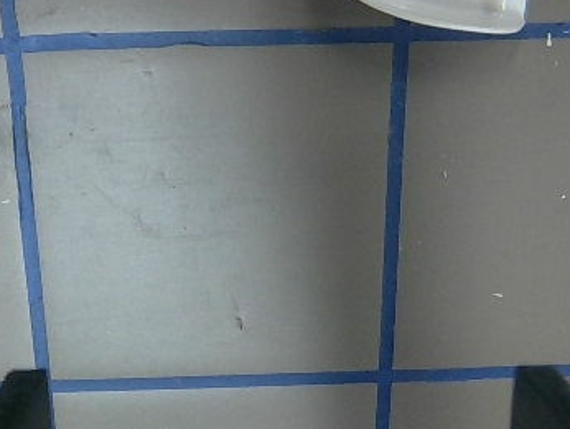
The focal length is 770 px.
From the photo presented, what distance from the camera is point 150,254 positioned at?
0.504 m

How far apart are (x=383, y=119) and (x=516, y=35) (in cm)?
9.5

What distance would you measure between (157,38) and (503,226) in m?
0.256

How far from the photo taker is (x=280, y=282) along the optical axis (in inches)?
20.46

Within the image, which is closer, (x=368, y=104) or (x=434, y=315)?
(x=368, y=104)

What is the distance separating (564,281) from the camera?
539mm

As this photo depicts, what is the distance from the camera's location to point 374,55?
47.7cm

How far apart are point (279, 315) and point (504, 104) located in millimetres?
201

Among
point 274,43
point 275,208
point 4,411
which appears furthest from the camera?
point 275,208

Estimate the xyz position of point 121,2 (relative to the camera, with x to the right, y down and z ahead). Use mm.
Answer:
(-98, -127, 451)

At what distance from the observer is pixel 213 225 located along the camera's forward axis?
19.77 inches

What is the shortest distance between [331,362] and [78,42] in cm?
27.3

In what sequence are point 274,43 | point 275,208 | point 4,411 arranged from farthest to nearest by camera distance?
point 275,208
point 274,43
point 4,411

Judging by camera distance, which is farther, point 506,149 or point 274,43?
point 506,149

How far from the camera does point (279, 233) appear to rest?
1.668ft

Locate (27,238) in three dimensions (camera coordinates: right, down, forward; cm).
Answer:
(-16.8, 1.6, 49.2)

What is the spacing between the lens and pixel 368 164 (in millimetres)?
499

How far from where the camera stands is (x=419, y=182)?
506mm

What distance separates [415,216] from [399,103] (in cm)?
7.7

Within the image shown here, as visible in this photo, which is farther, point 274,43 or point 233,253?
point 233,253

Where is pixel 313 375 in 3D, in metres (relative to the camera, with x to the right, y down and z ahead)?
(0.020, 0.112, 0.545)

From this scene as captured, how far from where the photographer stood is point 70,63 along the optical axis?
46.0cm

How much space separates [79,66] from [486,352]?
0.335 metres
